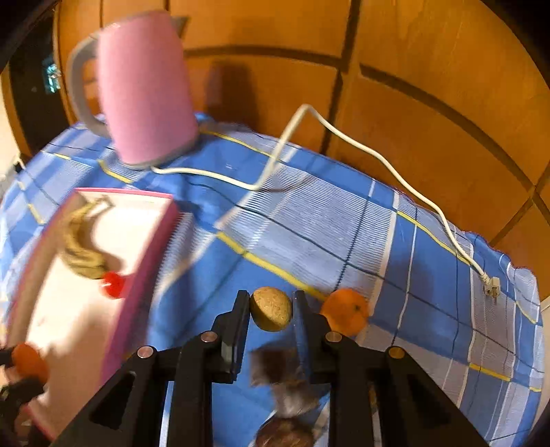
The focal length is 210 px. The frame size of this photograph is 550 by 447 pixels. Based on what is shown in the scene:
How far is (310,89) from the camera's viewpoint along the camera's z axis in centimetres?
25.8

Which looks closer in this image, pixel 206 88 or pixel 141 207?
pixel 141 207

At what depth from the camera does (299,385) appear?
11.6 centimetres

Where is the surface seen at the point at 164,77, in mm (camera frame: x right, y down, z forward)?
(-132, -202, 181)

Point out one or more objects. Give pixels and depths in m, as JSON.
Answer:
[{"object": "blue checked cloth", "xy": [343, 234], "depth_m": 0.225}, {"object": "brownish round fruit", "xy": [271, 308], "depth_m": 0.109}]

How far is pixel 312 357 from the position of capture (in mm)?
70

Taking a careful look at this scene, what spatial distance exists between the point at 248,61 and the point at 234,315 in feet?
1.209

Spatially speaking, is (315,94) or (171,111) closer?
(171,111)

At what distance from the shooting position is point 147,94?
0.184 m

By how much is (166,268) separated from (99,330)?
0.314ft

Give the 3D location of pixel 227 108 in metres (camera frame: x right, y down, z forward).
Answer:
(-0.082, -0.253, 0.344)

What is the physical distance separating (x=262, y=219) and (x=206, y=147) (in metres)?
0.166

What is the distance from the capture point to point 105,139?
13.57 inches

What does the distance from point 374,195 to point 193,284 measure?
25.0cm

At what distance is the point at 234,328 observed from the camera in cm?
8.3

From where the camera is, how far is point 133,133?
217 mm

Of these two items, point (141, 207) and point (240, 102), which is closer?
point (141, 207)

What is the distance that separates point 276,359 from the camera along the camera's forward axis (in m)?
0.123
